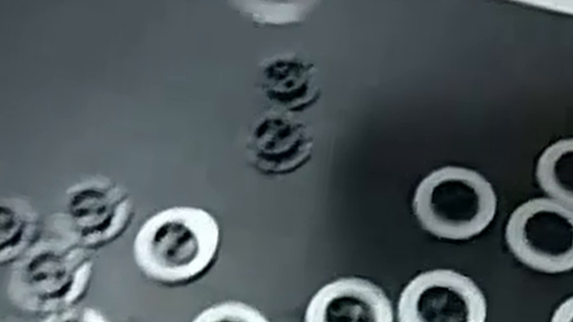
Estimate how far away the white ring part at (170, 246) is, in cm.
36.7
